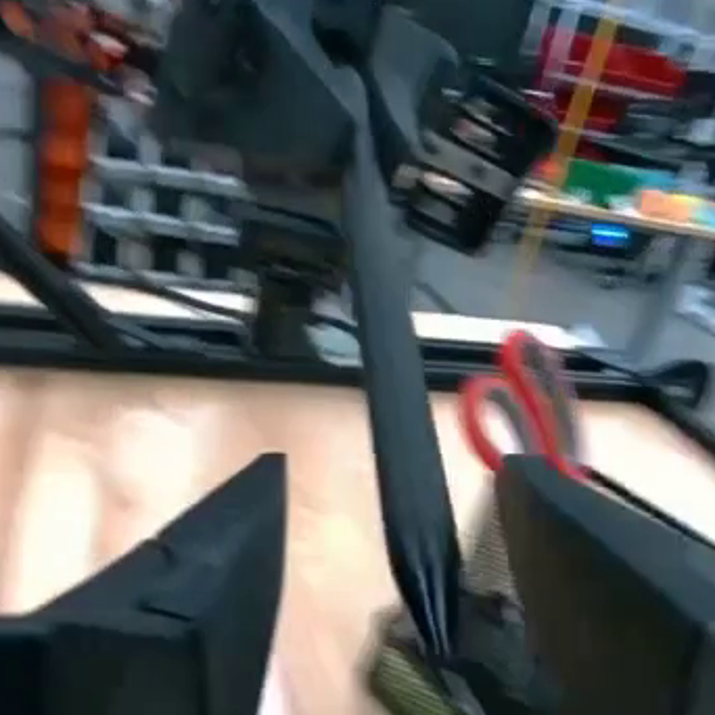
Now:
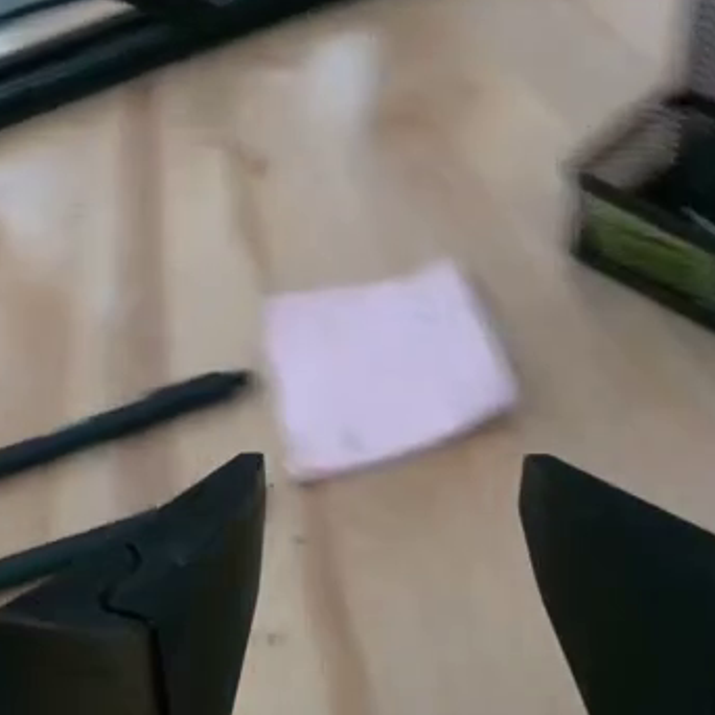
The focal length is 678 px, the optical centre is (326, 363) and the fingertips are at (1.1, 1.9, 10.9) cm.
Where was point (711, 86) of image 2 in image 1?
[478, 587]
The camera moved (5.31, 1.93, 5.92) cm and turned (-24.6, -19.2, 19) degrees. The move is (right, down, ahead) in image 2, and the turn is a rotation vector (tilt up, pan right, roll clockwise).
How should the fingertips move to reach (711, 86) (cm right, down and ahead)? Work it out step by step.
Same point in image 1: (478, 587)
Lens distortion: small
Without the rotation = (478, 587) rotated by (24.6, 19.2, -19) degrees = (762, 191)
Disparity in y = 191 − 86 = 105 px
Pixels from centre = 191 − 363 = -172 px
Depth = (focal length × move down − pixels from centre × move ahead) / disparity = (678 × 1.93 − (-172) × 5.92) / 105 = (1308.54 − (-1018.24)) / 105 = 2326.78 / 105 = 22.2 cm
Right of the camera ≈ 12.8 cm
Down from the camera ≈ -9.2 cm
From the fingertips = (right, down, depth) − fingertips = (12.8, -9.2, 22.2) − (1.1, 1.9, 10.9) = (11.7, -11.1, 11.3) cm
Between the fingers? no
